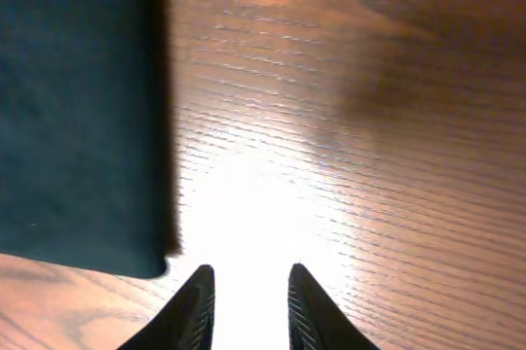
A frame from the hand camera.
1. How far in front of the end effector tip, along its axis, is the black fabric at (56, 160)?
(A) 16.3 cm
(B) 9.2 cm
(B)
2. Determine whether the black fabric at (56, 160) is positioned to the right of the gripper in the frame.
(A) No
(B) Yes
(A)
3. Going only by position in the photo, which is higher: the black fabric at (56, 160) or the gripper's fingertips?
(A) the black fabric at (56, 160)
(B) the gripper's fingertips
(A)
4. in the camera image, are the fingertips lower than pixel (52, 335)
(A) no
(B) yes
(A)
